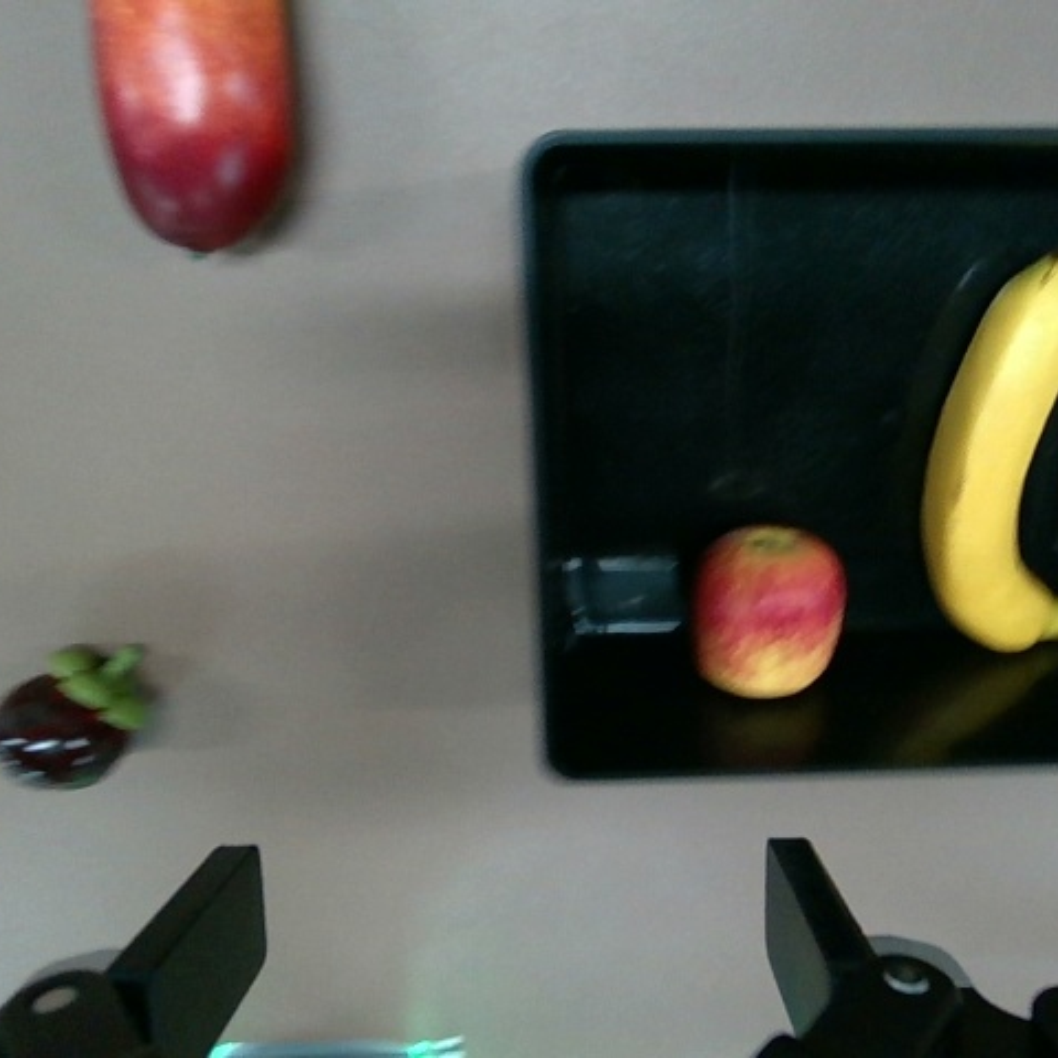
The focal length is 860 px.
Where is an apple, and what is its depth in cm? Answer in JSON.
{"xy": [770, 585], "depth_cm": 36.3}
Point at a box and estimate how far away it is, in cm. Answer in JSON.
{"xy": [754, 303], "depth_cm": 36.5}
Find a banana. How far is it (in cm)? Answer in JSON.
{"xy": [995, 600], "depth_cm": 39.3}
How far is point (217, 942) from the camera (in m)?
0.130
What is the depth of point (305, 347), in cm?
36.9
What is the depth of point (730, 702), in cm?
38.2
